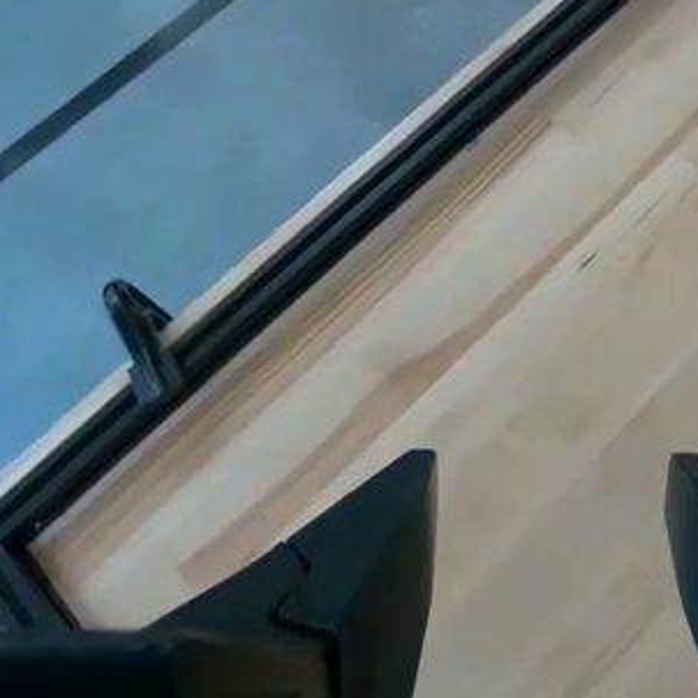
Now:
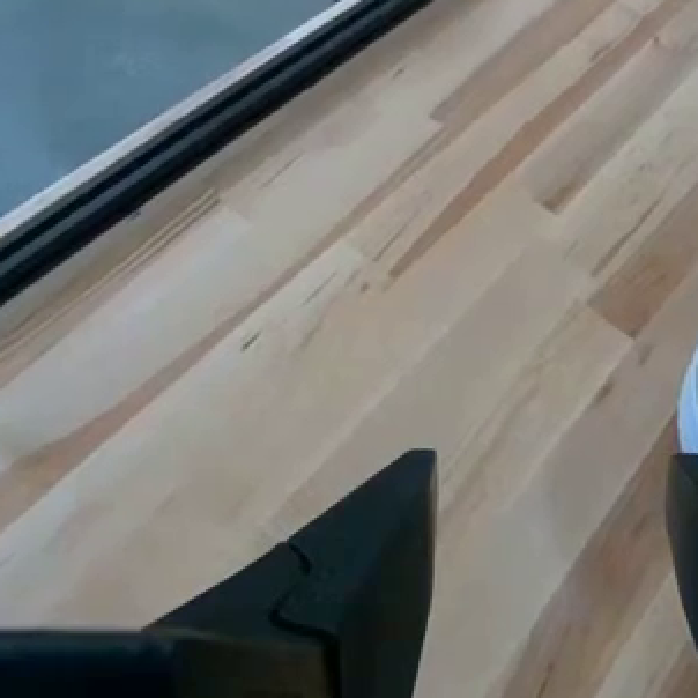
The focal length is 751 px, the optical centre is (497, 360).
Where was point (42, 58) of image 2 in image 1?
[351, 29]
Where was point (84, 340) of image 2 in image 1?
[436, 265]
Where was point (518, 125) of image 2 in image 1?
out of view
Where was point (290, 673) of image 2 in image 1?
on the gripper
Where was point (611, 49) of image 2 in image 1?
out of view
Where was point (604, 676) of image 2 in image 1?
out of view
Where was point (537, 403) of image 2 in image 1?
out of view
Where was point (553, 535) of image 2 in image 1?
out of view
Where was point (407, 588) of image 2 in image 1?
on the gripper
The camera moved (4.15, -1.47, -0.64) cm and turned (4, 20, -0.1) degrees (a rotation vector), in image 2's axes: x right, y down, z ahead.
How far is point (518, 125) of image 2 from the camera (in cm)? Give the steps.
Match in image 1: out of view, so can't triangulate
Depth by eye ≈ 53.2 cm
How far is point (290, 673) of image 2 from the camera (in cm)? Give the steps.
Match in image 1: it moves with the camera, so can't triangulate
Depth by eye ≈ 4.8 cm
